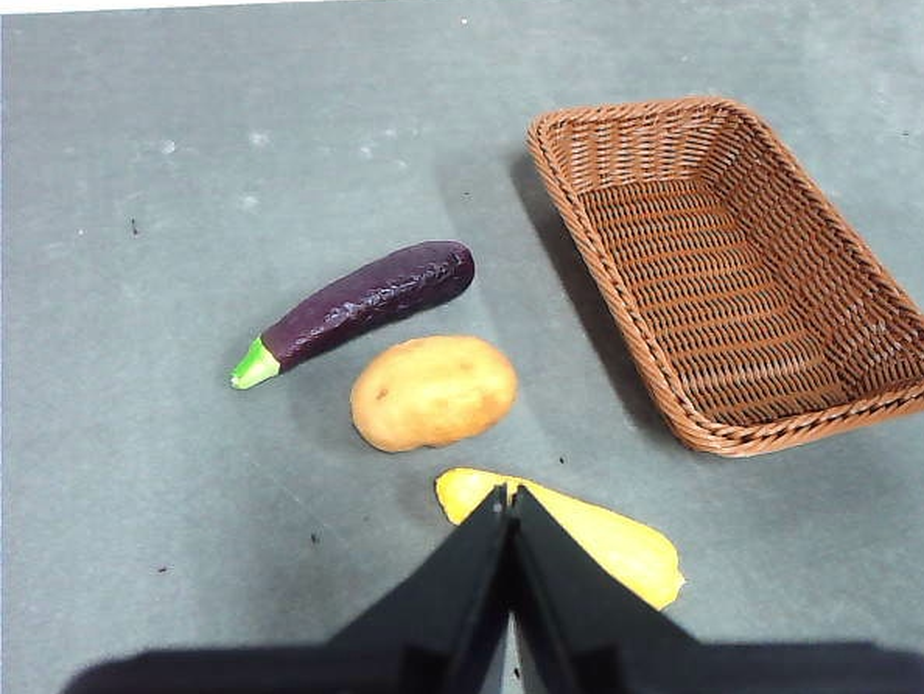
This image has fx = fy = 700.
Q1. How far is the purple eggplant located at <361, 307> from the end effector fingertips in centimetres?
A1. 32.2

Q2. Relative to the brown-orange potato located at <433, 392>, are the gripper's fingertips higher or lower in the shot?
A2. lower

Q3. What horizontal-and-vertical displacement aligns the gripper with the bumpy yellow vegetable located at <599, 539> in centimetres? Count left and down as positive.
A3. (-4.5, +13.3)

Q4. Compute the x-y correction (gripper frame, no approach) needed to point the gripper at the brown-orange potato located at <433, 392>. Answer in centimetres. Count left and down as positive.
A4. (+4.1, +7.5)

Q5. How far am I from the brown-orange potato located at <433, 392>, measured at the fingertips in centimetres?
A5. 25.0

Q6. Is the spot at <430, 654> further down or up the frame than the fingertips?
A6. down

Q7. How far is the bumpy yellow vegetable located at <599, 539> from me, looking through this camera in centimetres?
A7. 35.2

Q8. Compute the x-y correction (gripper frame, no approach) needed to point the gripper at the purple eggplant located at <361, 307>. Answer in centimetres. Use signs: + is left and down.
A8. (+9.1, +4.7)

